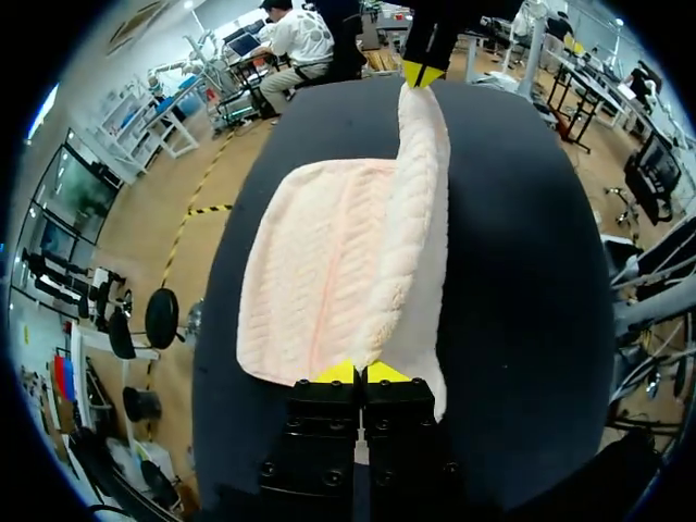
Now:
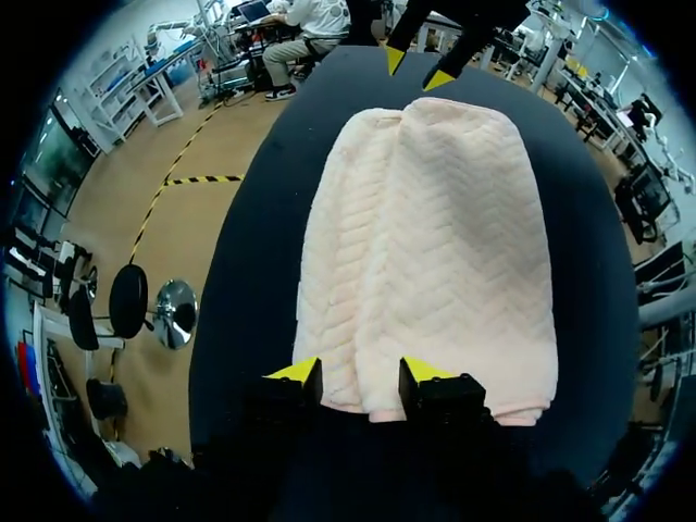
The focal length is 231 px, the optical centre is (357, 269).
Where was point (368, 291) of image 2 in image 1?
[276, 308]
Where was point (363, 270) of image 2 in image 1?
[274, 295]
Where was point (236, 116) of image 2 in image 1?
[247, 146]
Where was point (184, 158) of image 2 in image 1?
[204, 188]
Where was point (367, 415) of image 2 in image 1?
[273, 382]
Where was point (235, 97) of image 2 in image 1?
[244, 126]
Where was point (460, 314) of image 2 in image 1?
[331, 324]
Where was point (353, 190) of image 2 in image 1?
[274, 243]
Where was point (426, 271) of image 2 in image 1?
[312, 294]
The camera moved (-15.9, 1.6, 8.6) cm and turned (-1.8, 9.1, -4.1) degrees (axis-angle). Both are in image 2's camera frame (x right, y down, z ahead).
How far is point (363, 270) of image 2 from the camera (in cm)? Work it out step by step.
Match in image 1: (274, 295)
Lens distortion: small
With the camera's turn undone = (274, 295) rotated by (1.8, -9.1, 4.1) degrees = (228, 282)
Parallax in x = 228 - 363 = -135 px
Pixels from centre = 228 - 357 = -129 px
Depth = (focal length * move right - pixels from centre * move ahead) / parallax = (231 * (-15.9) - (-129) * 8.6) / (-135) = (-3672.9 - (-1109.4)) / (-135) = -2563.5 / (-135) = 19.0 cm
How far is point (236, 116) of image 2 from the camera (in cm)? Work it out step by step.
Match in image 1: (247, 146)
Lens distortion: too large to triangulate
Estimated depth: about 131.0 cm
